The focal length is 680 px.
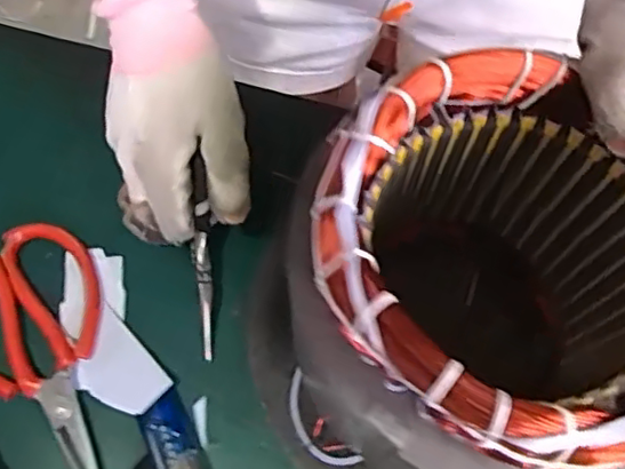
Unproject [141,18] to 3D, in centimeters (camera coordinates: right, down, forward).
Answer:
(-8.6, -10.8, 32.0)

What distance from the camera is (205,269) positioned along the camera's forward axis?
1.197 ft

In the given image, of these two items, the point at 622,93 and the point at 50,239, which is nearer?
the point at 622,93

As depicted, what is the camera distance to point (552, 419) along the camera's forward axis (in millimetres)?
202

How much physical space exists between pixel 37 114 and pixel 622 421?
0.370 metres

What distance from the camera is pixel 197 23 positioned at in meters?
0.327

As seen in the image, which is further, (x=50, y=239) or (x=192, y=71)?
(x=50, y=239)

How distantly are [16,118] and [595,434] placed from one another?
37.3 centimetres

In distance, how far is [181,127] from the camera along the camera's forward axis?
0.329m

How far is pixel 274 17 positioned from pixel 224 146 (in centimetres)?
18.0

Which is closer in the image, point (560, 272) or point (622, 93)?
point (622, 93)

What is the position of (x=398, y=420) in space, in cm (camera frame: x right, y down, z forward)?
(2.6, 5.7, 22.9)

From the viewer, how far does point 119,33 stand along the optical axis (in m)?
0.331

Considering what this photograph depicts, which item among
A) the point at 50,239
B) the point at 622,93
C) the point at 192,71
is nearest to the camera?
the point at 622,93

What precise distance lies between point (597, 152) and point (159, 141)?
0.647 ft

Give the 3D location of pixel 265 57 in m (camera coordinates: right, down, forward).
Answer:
(-0.037, -0.137, 0.505)

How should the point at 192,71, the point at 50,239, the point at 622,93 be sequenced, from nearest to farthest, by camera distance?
the point at 622,93 → the point at 192,71 → the point at 50,239

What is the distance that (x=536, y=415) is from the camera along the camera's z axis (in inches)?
8.02

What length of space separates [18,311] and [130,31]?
0.546 ft

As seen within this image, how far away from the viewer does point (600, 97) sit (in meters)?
0.229

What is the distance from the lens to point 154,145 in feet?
1.090

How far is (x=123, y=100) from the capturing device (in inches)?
13.45

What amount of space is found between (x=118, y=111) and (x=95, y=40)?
1.021 m
